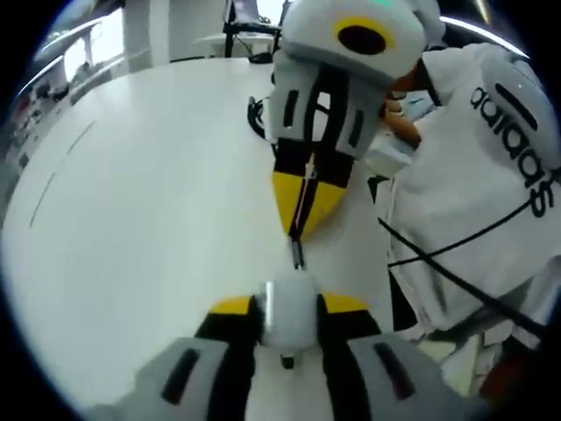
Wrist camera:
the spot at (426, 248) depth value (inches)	8.9
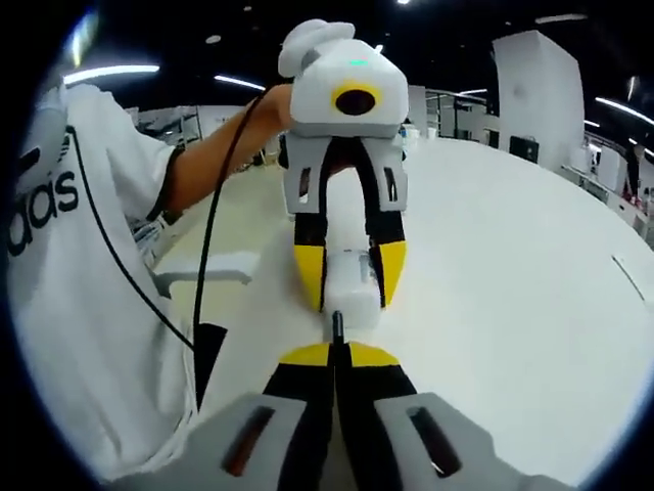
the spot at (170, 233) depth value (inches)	67.3
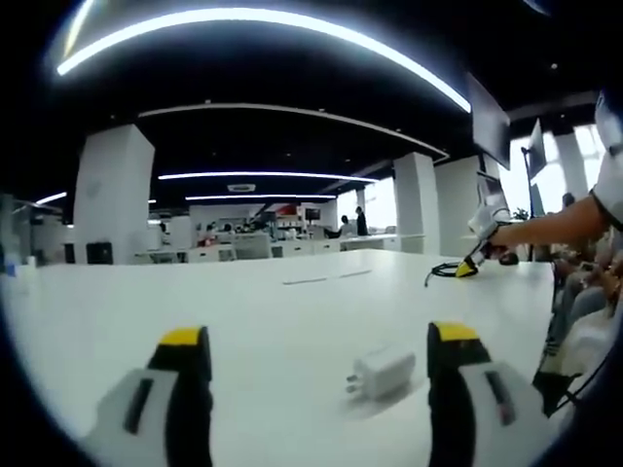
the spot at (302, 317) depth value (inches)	13.0
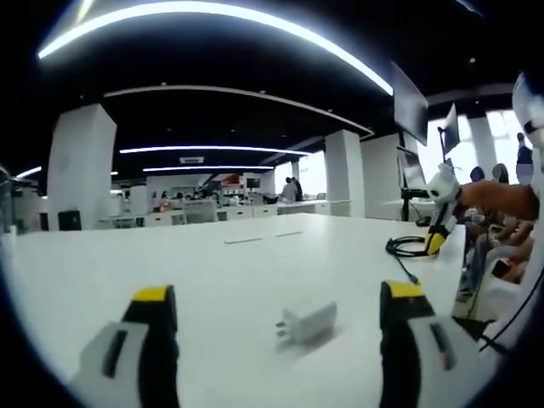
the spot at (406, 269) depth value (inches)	9.9
